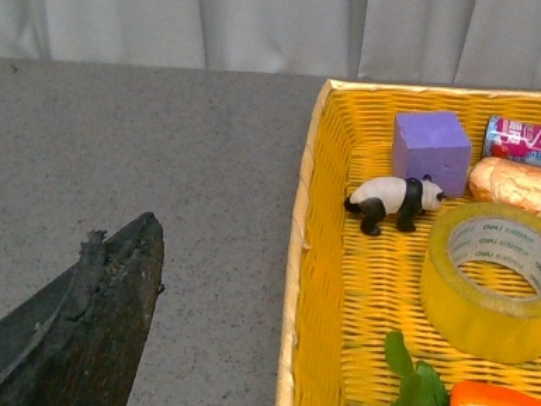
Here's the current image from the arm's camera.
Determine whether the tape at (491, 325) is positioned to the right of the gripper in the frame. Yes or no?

Yes.

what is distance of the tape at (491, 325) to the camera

36.9 centimeters.

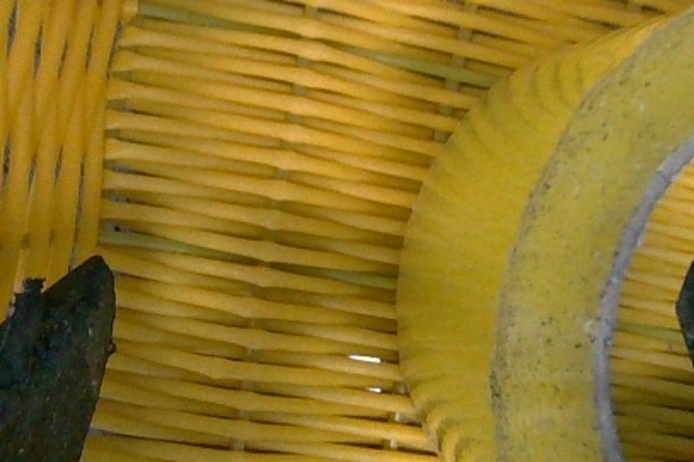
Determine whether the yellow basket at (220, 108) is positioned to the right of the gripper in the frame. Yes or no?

No.

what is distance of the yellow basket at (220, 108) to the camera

13.3 centimeters.

